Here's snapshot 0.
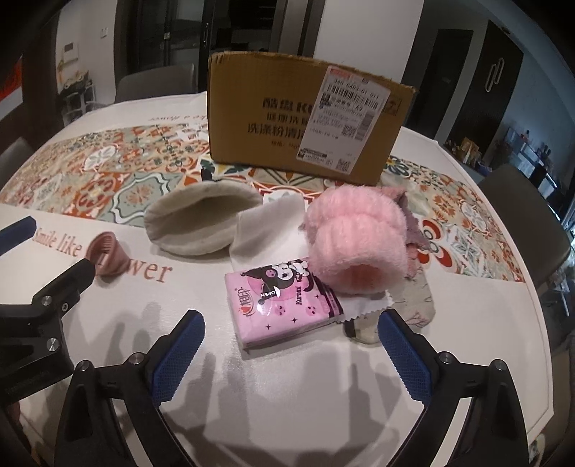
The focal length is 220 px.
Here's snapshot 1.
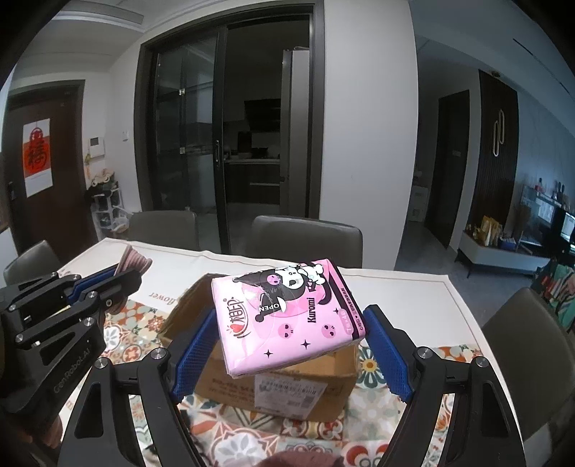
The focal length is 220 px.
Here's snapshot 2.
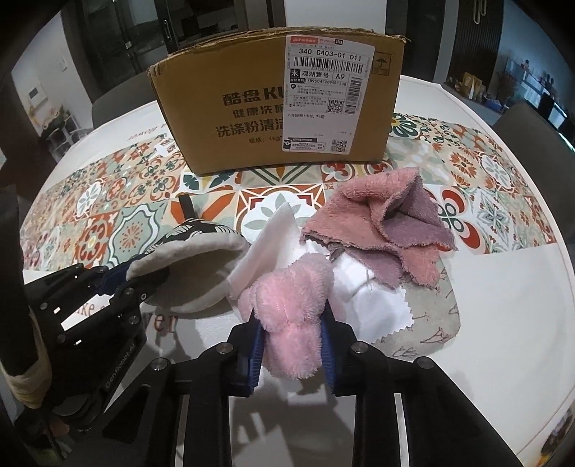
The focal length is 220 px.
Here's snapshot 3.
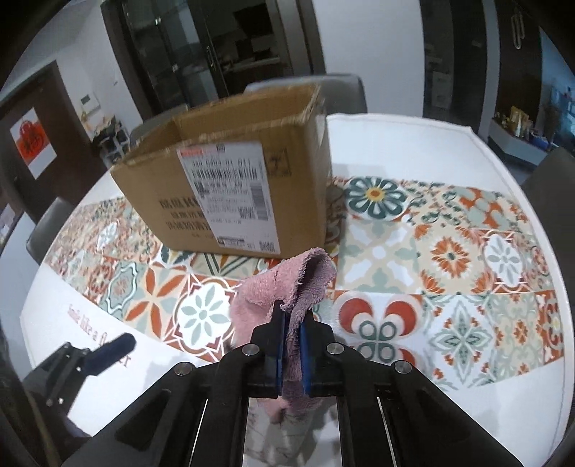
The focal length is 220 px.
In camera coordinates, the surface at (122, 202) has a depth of 45.5cm.
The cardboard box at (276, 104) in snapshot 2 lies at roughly 16.9cm from the camera.
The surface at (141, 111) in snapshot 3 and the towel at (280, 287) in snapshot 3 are 210.0cm apart.
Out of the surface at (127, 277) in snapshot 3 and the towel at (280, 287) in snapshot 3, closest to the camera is the towel at (280, 287) in snapshot 3.
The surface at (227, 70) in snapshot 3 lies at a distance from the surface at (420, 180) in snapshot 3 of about 349.3cm.
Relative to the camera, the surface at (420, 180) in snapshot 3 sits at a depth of 28.6cm.
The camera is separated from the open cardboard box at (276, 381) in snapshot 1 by 19.5cm.
